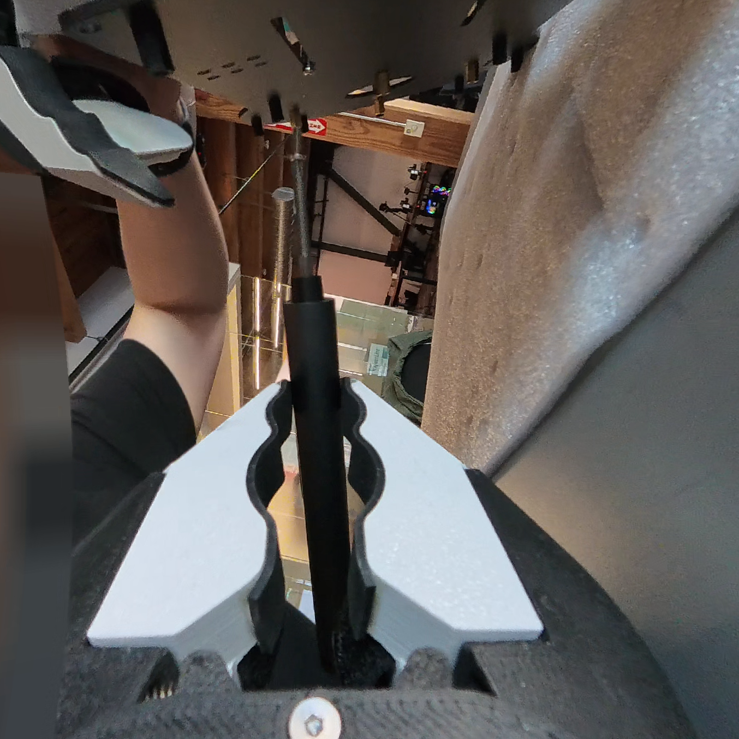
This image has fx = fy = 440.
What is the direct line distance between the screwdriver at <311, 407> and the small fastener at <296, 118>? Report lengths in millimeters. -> 131 mm
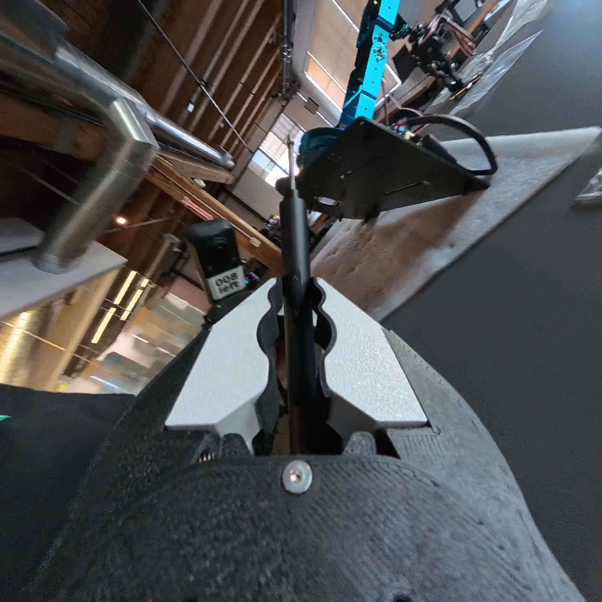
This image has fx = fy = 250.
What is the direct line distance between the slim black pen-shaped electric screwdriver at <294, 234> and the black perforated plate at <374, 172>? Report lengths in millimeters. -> 148 mm
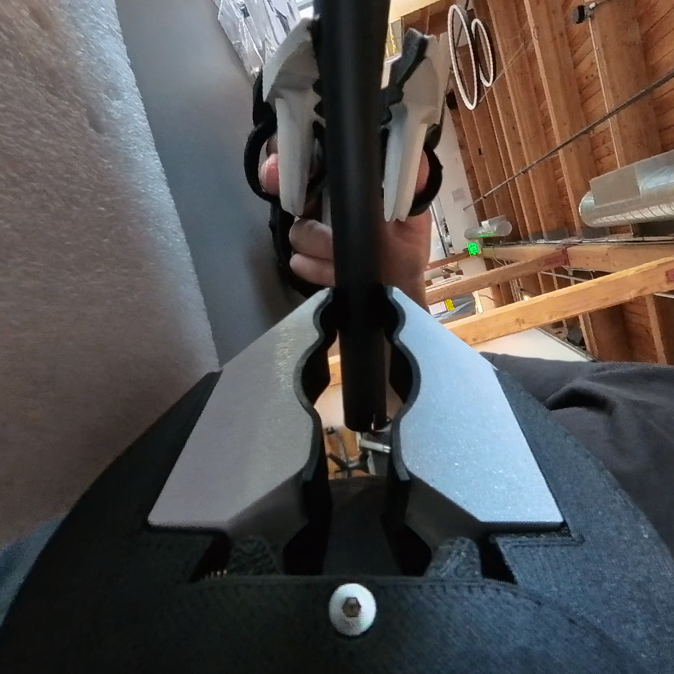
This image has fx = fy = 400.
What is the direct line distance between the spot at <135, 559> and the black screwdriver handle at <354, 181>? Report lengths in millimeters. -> 100 mm
